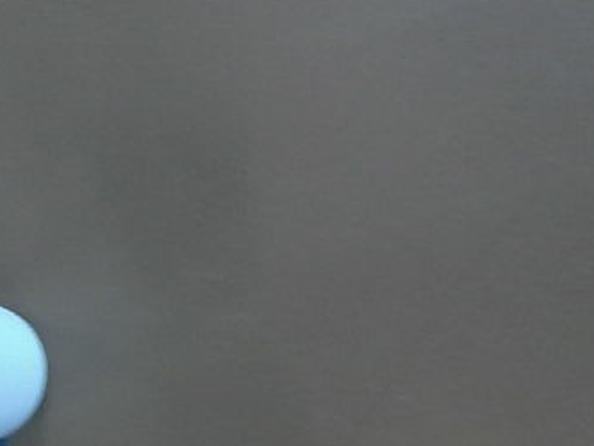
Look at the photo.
Q1. how far away is the point at [543, 145] from the camera in this shot
(Unit: mm) A rough figure will do. Number only.
A1. 329

Q2. Say the depth of the point at [502, 298]. (Unit: mm) A rough figure will do. Number only.
A2. 321

Q3. What's the range from the camera to the point at [518, 220] in mm? A rough figure will do. Number only.
A3. 326

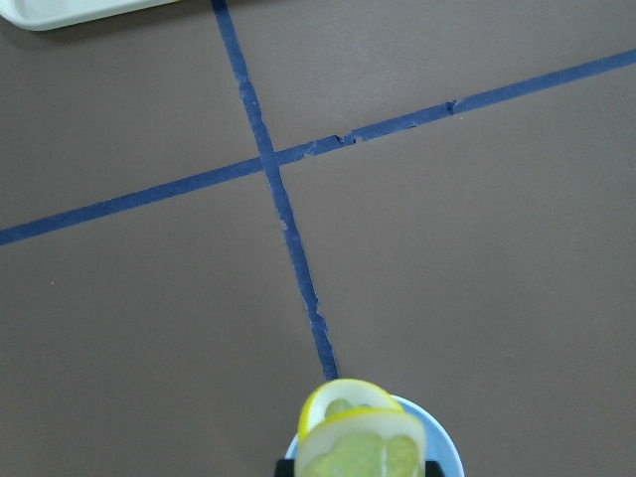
Q4. how far away is the point at [114, 307] from the camera in this shot
(Unit: mm) A rough figure will do. Number only.
A4. 284

Q5. Say the depth of the point at [196, 45]. (Unit: mm) A rough figure will do. Number only.
A5. 318

Q6. What's the range from the camera to the point at [108, 47] in mm? A rough figure will do. Number only.
A6. 317

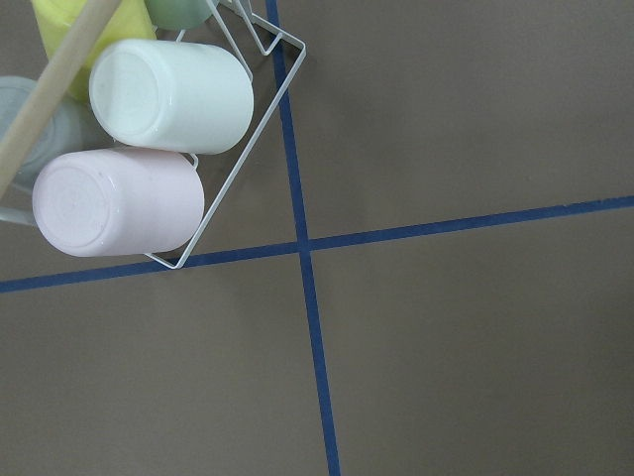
Q7. how far away is the point at [97, 197] from the camera in this shot
(Unit: mm) A rough figure will do. Number only.
A7. 247

Q8. Say the depth of the point at [121, 276]. (Unit: mm) A rough figure will do. Number only.
A8. 413

Q9. What's the range from the camera to the point at [605, 112] in mm? A rough figure will do. Number only.
A9. 412

